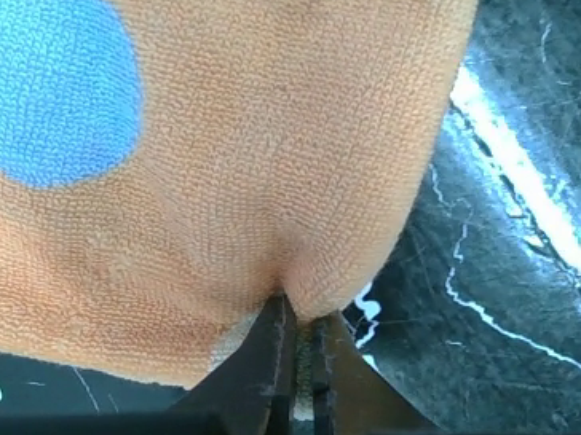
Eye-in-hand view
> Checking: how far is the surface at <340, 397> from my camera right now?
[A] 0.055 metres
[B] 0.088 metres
B
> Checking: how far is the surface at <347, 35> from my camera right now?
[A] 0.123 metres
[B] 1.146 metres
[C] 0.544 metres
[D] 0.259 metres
A
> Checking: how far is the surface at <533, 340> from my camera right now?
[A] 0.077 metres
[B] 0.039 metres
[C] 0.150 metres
C
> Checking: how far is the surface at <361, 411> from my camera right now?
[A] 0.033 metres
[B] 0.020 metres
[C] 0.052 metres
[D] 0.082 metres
D
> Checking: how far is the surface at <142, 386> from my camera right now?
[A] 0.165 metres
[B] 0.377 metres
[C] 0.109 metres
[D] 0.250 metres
A
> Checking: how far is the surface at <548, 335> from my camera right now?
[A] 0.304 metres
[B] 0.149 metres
B
